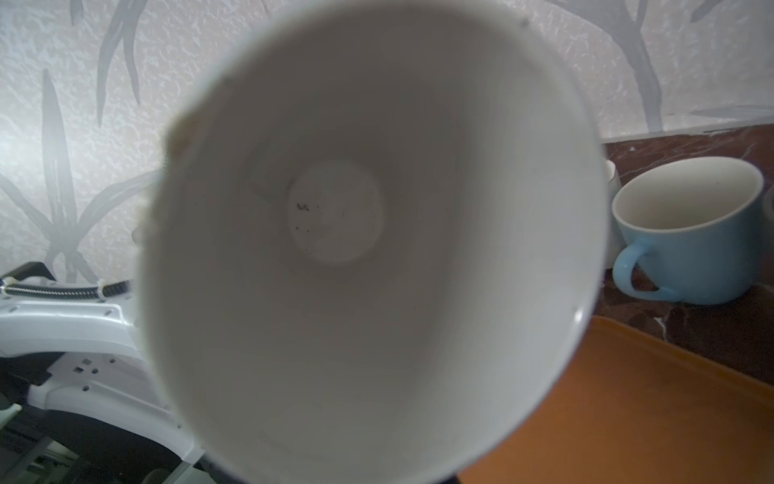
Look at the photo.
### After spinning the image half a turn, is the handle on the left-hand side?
Yes

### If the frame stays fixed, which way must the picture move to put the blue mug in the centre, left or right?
Left

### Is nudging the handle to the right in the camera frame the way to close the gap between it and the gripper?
No

